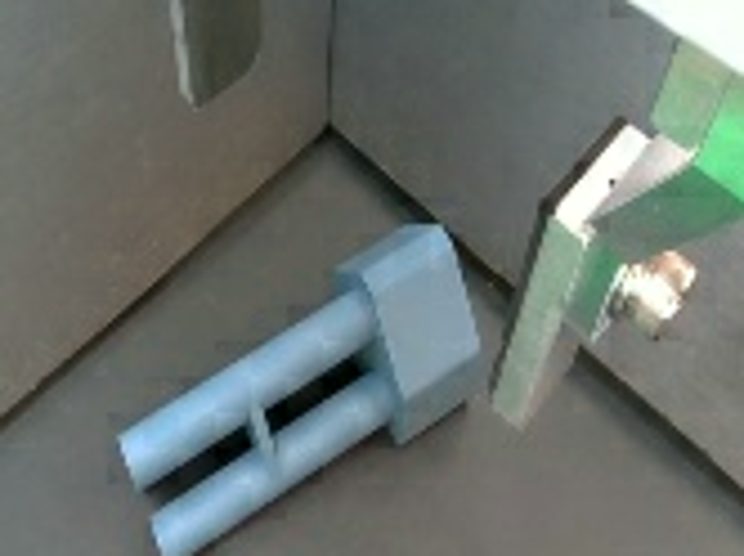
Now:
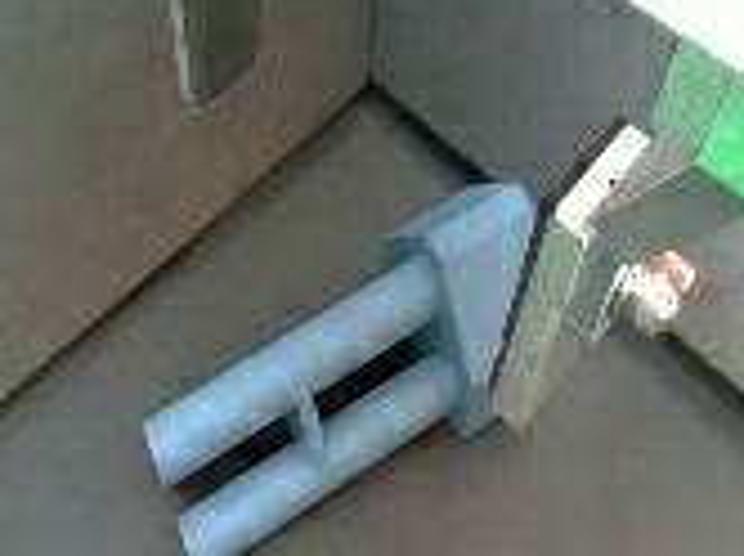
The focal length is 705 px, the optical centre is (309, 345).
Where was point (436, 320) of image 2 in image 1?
[372, 344]
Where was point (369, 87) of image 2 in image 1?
[327, 131]
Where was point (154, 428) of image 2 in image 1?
[130, 439]
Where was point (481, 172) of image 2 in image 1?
[424, 208]
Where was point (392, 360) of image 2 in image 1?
[334, 378]
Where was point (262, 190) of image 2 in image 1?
[229, 227]
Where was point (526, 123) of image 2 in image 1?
[460, 165]
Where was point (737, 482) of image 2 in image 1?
[637, 478]
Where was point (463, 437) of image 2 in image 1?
[400, 443]
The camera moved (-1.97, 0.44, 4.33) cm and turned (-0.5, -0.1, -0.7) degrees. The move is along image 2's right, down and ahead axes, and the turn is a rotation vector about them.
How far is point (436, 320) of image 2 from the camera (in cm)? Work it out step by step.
Same point in image 1: (372, 344)
Lens distortion: small
Without the rotation = (372, 344) rotated by (0.5, 0.1, 0.7) degrees = (373, 339)
Disparity in x = 373 - 436 = -63 px
Pixels from centre = 373 - 309 = 64 px
Depth = (focal length * move right - pixels from centre * move ahead) / disparity = (705 * (-1.97) - 64 * 4.33) / (-63) = (-1388.85 - 277.12) / (-63) = -1665.97 / (-63) = 26.4 cm
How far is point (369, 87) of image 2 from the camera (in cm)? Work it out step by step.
Same point in image 1: (327, 131)
Lens distortion: small, but non-square pixels can throw off triangulation
Depth by eye: about 37.2 cm
